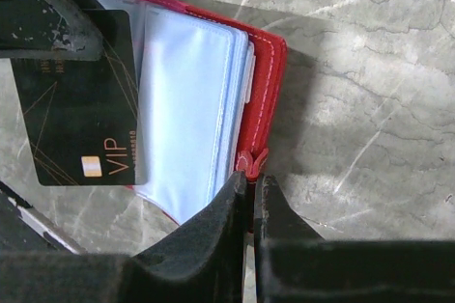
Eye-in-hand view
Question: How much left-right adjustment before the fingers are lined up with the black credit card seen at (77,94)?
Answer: 8.2 centimetres left

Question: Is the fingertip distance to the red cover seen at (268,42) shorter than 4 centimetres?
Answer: no

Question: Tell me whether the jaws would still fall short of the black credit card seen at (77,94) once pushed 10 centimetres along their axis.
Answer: no

